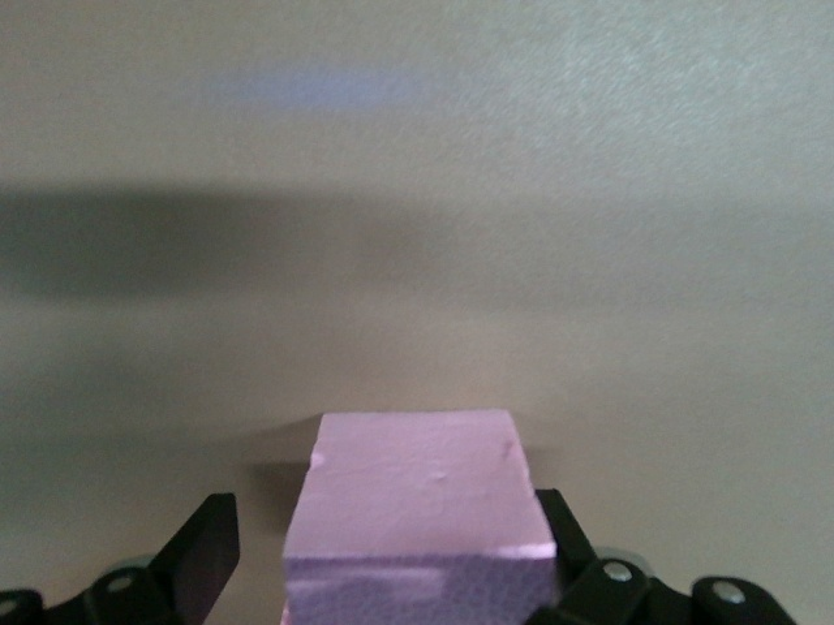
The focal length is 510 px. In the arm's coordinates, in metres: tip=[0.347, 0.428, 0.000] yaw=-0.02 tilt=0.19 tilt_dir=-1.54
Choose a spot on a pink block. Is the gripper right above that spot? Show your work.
Pink block: pixel (417, 490)
Going straight down, the gripper lands at: (387, 489)
Error right in the picture ~ 0.009 m
Error up in the picture ~ 0.026 m
Picture right, in the arm's axes = (cos(yaw), sin(yaw)) = (cos(-0.02), sin(-0.02)) = (1.000, -0.020)
Picture up, in the arm's axes = (-sin(yaw), cos(yaw)) = (0.020, 1.000)
Move = error right * picture right + error up * picture up = 0.009 * (1.000, -0.020) + 0.026 * (0.020, 1.000) = (0.010, 0.026) m
Target = tip + move = (0.347, 0.428) + (0.010, 0.026) = (0.357, 0.454) m
Length of the move = sqrt(0.010**2 + 0.026**2) = 0.028 m
Lined up (within 0.02 m)? 0.028 >= 0.02, so no
